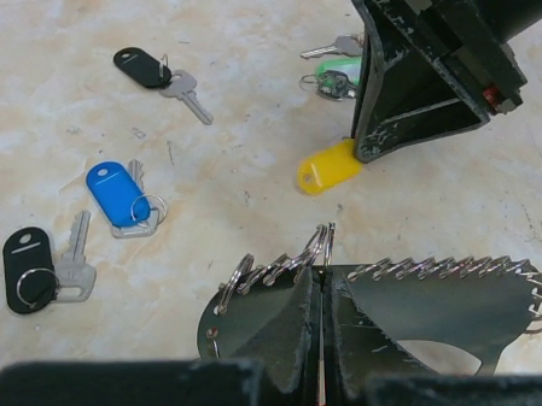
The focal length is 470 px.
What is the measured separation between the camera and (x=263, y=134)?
0.996ft

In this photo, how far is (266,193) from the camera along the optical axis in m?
0.28

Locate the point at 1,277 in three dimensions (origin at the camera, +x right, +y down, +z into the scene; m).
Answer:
(-0.131, 0.037, 0.243)

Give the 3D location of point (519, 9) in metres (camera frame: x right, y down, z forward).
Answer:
(0.100, -0.078, 0.182)

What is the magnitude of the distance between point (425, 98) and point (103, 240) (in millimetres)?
182

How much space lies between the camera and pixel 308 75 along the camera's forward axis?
33.8 centimetres

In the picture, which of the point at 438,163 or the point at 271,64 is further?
the point at 271,64

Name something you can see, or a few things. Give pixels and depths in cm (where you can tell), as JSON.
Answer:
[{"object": "keyring", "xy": [446, 269]}, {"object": "blue key", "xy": [116, 193], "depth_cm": 26.8}]

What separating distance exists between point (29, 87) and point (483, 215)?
0.971 ft

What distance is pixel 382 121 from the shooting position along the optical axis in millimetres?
246

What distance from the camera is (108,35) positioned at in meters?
0.35

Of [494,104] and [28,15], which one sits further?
[28,15]

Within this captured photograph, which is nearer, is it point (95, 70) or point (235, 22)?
point (95, 70)

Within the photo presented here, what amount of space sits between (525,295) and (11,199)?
0.26 meters

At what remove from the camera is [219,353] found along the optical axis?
0.17 m

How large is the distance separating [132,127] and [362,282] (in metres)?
0.19

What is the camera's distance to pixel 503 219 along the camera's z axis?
0.888 feet

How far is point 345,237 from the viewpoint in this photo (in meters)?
0.26
